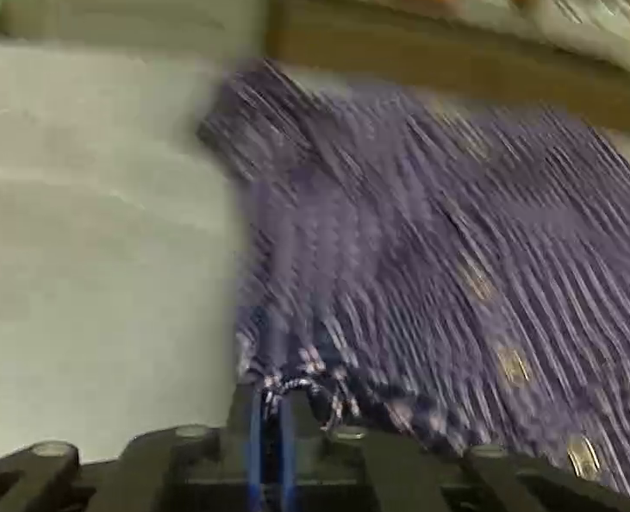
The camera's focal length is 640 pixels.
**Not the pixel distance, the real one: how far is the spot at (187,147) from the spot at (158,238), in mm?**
The distance is about 144 mm.

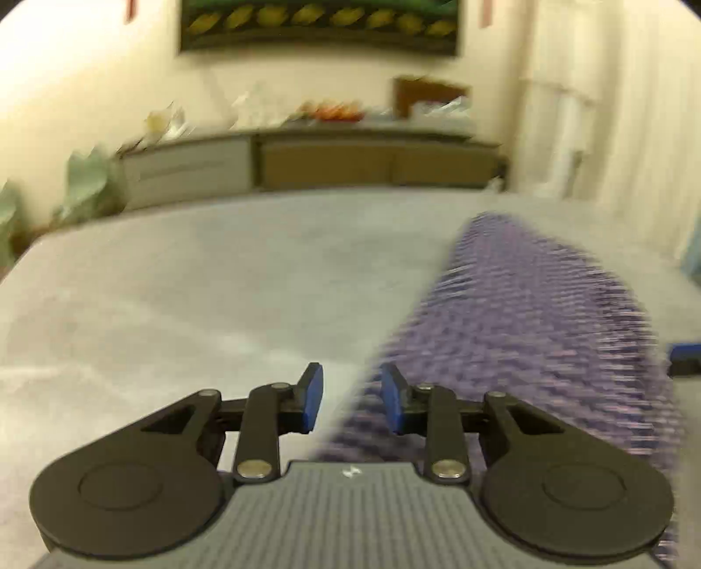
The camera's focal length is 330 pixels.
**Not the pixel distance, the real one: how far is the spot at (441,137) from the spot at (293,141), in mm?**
The distance is about 671 mm.

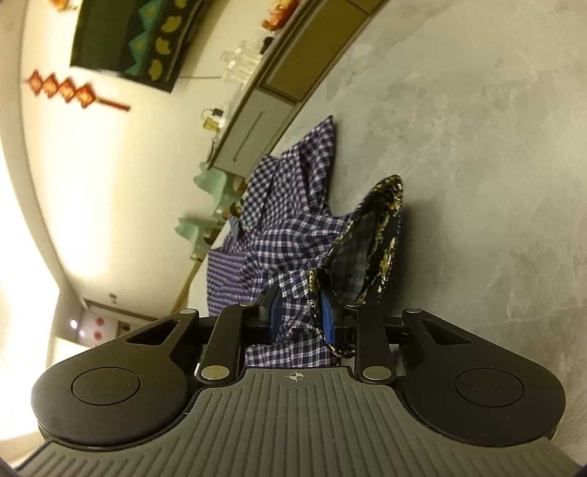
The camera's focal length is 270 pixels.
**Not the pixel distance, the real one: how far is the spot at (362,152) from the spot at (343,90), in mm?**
The distance is about 119 mm.

